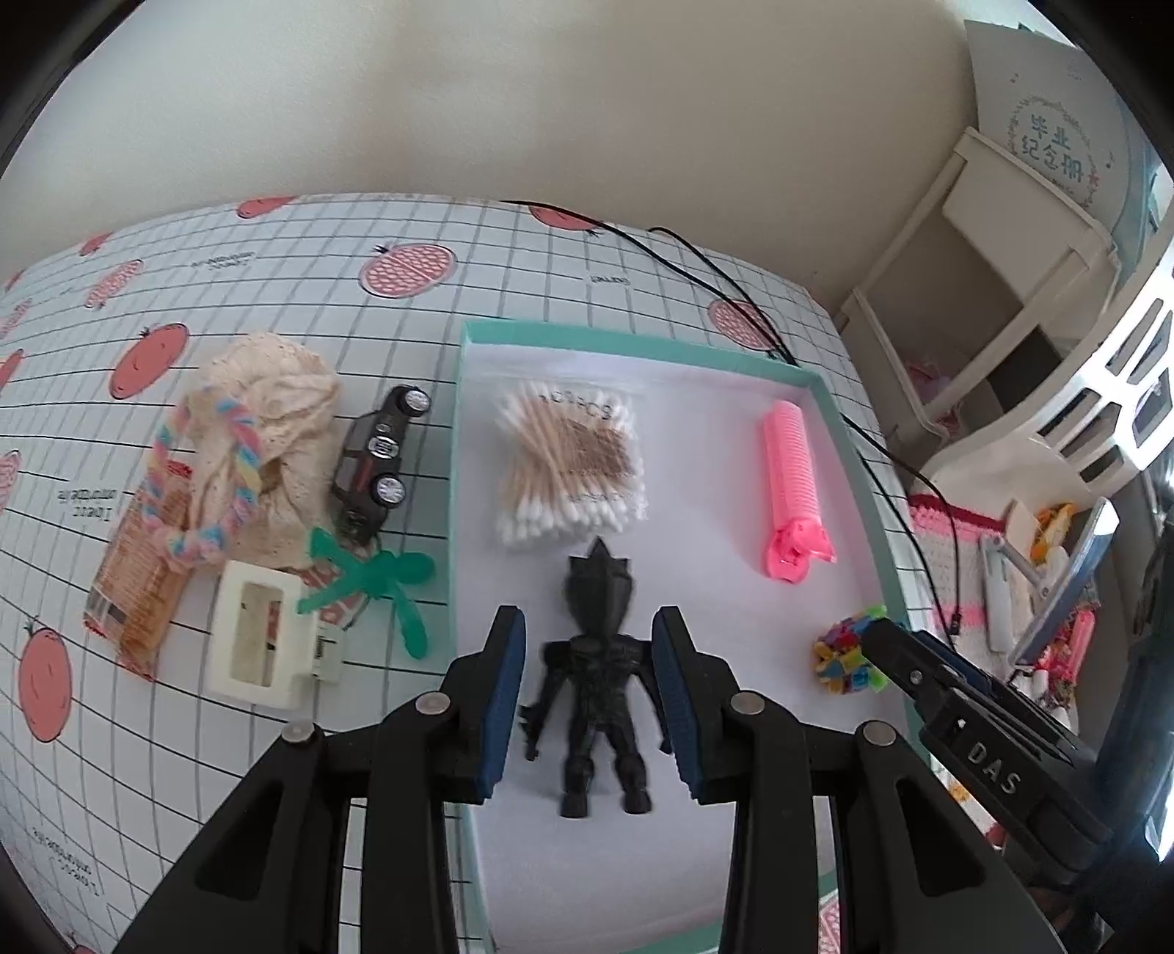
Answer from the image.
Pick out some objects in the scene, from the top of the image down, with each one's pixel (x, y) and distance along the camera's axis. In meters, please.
- beige lace scrunchie: [291, 394]; 0.155 m
- cotton swab pack: [575, 469]; 0.177 m
- black toy car: [367, 483]; 0.154 m
- pink plastic comb: [799, 535]; 0.199 m
- green plastic propeller: [383, 576]; 0.160 m
- white plastic part: [263, 652]; 0.140 m
- black toy figure: [599, 662]; 0.152 m
- colorful toy ball: [841, 666]; 0.178 m
- white tray: [610, 880]; 0.135 m

